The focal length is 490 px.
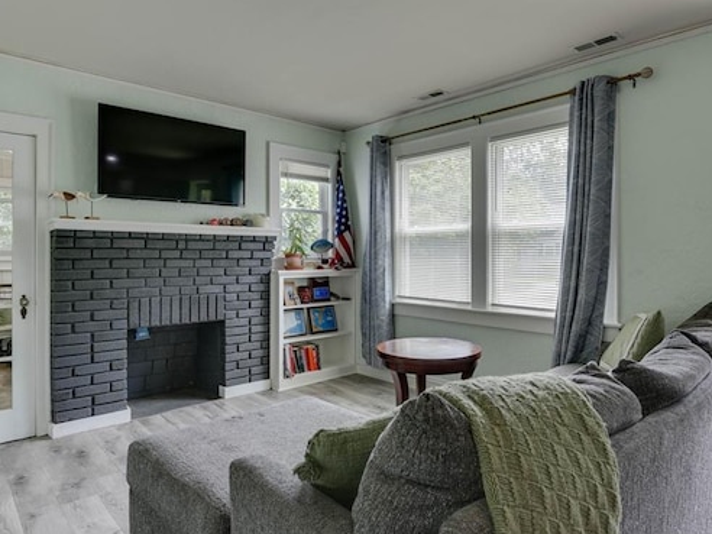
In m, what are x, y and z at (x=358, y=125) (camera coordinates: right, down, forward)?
(0.01, -1.40, 4.86)

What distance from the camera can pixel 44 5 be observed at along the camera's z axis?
2451 millimetres

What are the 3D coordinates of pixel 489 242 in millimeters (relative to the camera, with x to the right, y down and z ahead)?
(1037, -188, 3885)

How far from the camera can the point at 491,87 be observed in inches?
150

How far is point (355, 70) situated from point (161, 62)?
1313 mm

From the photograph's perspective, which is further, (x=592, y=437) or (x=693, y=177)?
(x=693, y=177)

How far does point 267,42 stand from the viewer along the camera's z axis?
2.95 metres

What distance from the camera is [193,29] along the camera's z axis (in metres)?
2.75

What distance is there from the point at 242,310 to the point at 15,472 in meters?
1.97

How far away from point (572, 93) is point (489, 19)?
921 mm

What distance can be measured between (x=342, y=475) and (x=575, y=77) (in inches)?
128

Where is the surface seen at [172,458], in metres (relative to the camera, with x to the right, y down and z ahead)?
(-0.65, 0.68, 1.66)

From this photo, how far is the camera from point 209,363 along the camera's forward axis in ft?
13.7

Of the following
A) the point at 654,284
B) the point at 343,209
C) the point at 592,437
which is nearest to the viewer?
the point at 592,437

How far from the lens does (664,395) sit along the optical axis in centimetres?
140

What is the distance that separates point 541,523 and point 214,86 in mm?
3628

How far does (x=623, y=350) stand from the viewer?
8.86ft

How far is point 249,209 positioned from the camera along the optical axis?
4288 mm

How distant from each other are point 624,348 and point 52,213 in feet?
11.9

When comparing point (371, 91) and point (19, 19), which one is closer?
point (19, 19)

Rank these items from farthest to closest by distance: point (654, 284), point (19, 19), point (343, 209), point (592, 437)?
point (343, 209) → point (654, 284) → point (19, 19) → point (592, 437)

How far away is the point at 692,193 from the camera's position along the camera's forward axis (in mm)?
2926

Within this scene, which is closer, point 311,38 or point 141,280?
point 311,38
